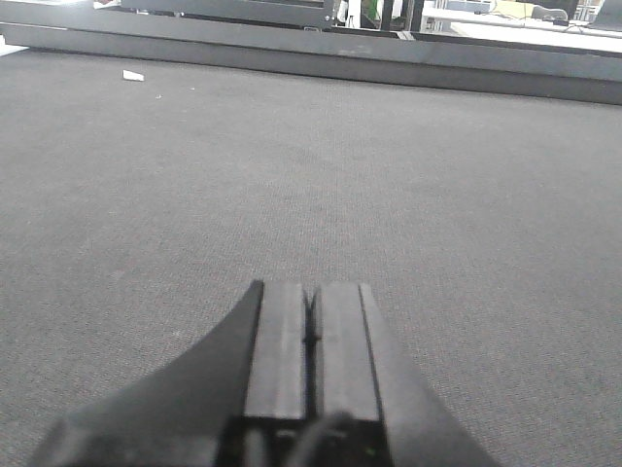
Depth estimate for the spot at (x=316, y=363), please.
0.085 m.
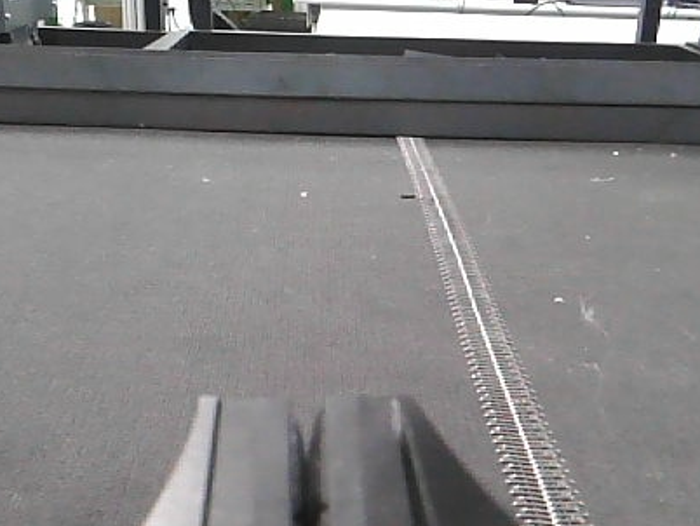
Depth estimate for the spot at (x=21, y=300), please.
0.517 m.
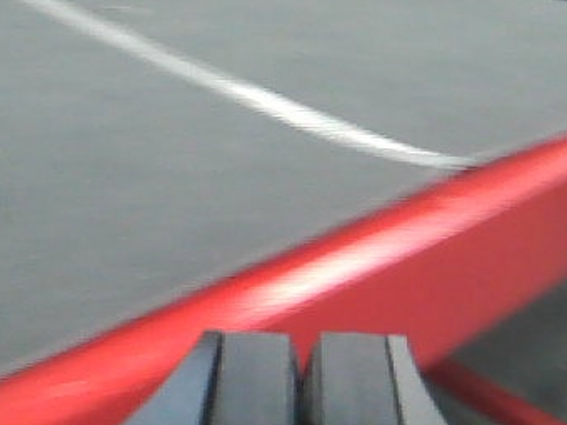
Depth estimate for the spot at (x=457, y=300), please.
0.453 m.
